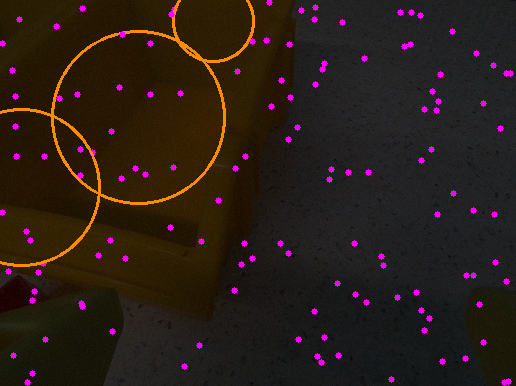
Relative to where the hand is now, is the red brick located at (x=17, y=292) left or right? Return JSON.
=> {"value": "left"}
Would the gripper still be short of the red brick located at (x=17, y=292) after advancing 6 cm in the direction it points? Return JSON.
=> {"value": false}
